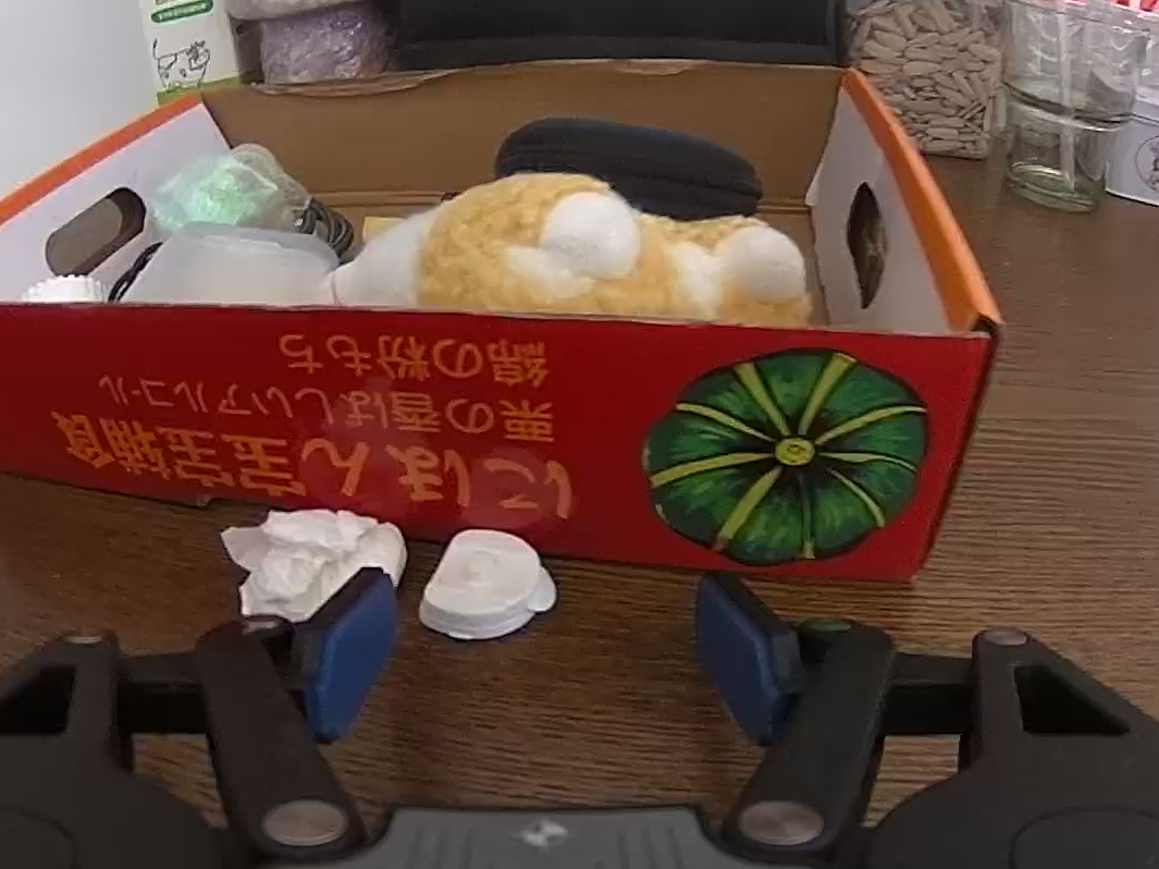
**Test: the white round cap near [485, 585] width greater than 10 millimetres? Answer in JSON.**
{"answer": true}

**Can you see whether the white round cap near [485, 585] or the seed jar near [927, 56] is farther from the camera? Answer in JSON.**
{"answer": "seed jar"}

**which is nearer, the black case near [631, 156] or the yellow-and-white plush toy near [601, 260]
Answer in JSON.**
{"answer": "yellow-and-white plush toy"}

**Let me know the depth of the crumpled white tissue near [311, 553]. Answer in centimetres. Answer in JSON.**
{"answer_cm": 16.9}

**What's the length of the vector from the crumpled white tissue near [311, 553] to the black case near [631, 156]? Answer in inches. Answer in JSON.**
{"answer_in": 4.7}

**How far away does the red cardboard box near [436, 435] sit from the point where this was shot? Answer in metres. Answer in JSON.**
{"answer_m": 0.171}

